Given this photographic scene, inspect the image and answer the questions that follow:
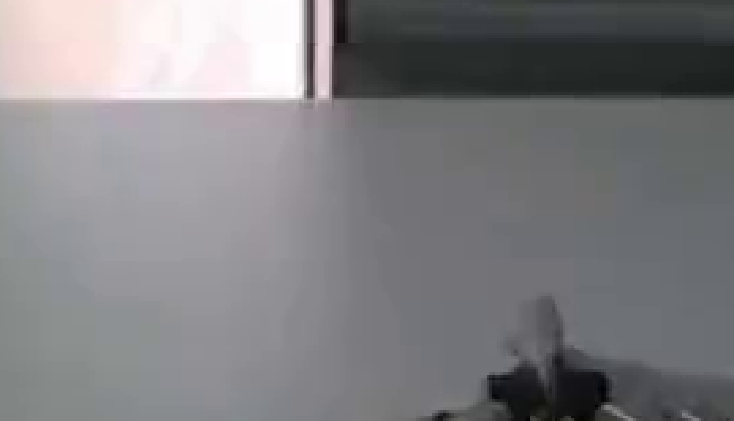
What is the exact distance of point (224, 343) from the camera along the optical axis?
1.131 ft

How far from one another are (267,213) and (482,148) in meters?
0.15

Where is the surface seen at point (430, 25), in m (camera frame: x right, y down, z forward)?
(0.082, -0.234, 1.123)

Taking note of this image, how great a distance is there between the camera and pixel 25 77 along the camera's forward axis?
1.72 m

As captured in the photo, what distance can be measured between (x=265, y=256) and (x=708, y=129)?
320 mm

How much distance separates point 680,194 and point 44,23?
1456 millimetres

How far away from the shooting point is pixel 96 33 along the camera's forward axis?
5.541 feet

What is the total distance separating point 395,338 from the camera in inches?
13.69

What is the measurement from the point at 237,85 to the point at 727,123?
1266 mm

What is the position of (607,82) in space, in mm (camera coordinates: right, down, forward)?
(431, -229, 1558)

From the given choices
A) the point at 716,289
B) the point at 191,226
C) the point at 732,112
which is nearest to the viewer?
the point at 716,289

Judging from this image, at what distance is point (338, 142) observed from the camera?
1.737ft

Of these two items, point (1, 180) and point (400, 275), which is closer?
point (400, 275)

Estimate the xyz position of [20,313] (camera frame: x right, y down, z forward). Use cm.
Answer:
(-12.9, 3.8, 36.2)

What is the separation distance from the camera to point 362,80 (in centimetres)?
151.8

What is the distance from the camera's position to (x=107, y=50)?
5.582 feet

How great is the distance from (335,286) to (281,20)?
4.480 ft

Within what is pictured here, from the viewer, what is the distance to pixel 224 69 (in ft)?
5.65

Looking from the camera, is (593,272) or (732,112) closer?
(593,272)

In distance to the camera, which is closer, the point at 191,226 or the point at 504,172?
the point at 191,226

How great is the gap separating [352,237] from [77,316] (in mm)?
123

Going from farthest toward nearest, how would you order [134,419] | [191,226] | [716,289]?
[191,226], [716,289], [134,419]

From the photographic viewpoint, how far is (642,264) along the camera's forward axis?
40.0 centimetres
